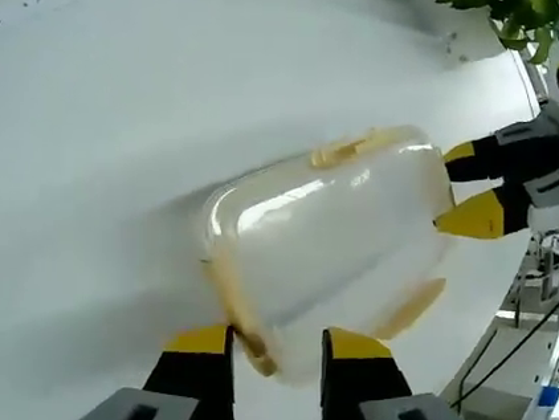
Which of the spot at pixel x=506, y=110 and the spot at pixel x=85, y=64 is the camera farther from?
Answer: spot at pixel x=506, y=110
How do the spot at pixel x=125, y=319 and the spot at pixel x=419, y=351 compare, which is closer to the camera?
Answer: spot at pixel x=125, y=319
What is the distance between the camera and the white table near x=61, y=135? Give it in inches. Leave out the unit.
Answer: 5.5
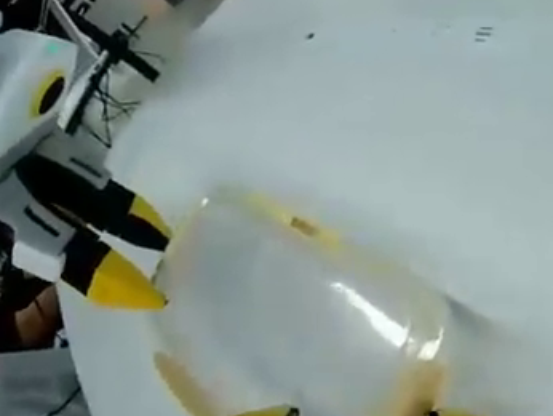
Which of the spot at pixel x=473, y=357 and the spot at pixel x=355, y=13 is the camera farther from?
Answer: spot at pixel x=355, y=13
How do the spot at pixel x=419, y=239 and the spot at pixel x=457, y=400 compare, which is closer to the camera?
Answer: spot at pixel x=457, y=400
What is the distance between the camera and the container near x=294, y=330? Give it in inches. Leave out the unit.
Answer: 6.9
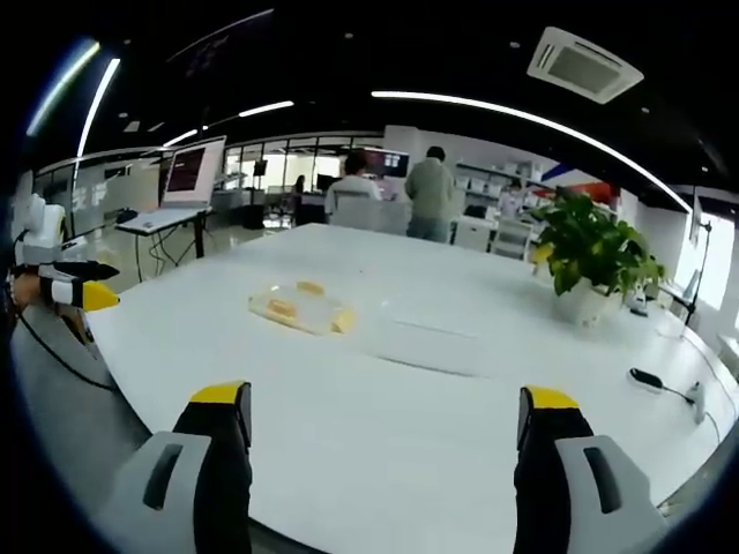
Which of the container near x=303, y=309 and the spot at pixel x=314, y=185 is the camera farther from?
Answer: spot at pixel x=314, y=185
How do the spot at pixel x=499, y=443 and the spot at pixel x=529, y=379 compare, which is closer to the camera?
Answer: spot at pixel x=499, y=443
What is the distance between the camera and the spot at pixel x=320, y=358? Give it in inches. Leave out the unit.
Answer: 12.6
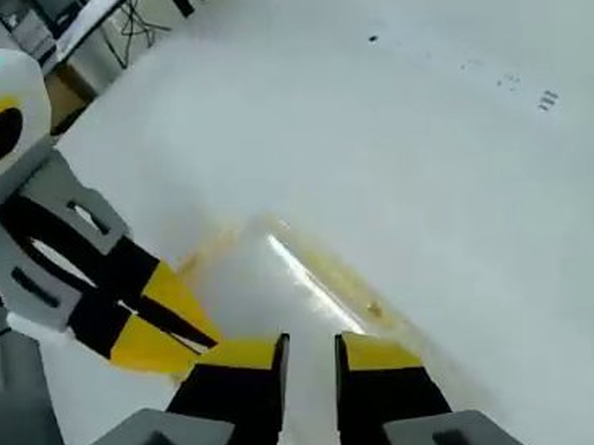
Which of the spot at pixel x=253, y=305 and the spot at pixel x=196, y=185 is the camera farther from?
Answer: spot at pixel x=196, y=185
How do the spot at pixel x=531, y=421 and the spot at pixel x=415, y=2 compare, which is closer to the camera?
Answer: spot at pixel x=531, y=421
What is the distance between the camera and the tabletop near x=468, y=114? Give it in inches. Leave out the unit.
Answer: 10.1
